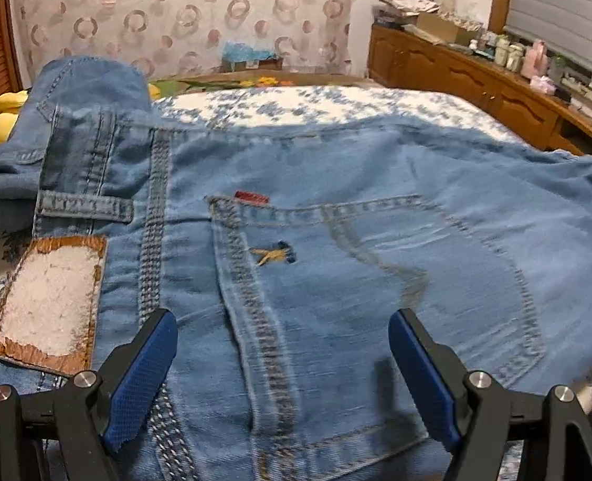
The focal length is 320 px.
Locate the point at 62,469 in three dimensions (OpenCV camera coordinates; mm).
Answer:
(-78, 79, 67)

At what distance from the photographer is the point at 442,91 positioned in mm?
1440

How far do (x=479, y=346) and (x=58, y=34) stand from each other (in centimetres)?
209.9

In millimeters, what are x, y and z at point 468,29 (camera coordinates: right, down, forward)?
(941, -1116, 1287)

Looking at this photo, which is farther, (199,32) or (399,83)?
(399,83)

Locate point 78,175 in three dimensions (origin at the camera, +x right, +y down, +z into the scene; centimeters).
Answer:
(-11.1, -3.3, 13.8)

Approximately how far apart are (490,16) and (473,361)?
201.1 centimetres

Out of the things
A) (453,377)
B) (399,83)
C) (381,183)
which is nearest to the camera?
(453,377)

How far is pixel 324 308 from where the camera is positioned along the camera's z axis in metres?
0.13

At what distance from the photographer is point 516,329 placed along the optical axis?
0.404ft

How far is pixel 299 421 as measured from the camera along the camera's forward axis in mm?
93

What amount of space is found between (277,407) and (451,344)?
0.07 metres

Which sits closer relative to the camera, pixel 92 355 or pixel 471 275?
pixel 92 355

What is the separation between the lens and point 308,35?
5.528 ft

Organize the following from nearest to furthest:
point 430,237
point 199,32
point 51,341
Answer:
point 51,341 → point 430,237 → point 199,32

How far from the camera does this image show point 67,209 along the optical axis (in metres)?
0.13

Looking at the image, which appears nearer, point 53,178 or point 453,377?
point 453,377

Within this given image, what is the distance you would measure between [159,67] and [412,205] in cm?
186.9

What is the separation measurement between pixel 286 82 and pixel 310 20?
79.7 cm

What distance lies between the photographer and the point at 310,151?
216 mm

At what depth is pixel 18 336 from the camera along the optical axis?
0.296 feet

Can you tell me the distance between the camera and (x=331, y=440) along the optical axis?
0.09 metres

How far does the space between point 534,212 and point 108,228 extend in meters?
0.29
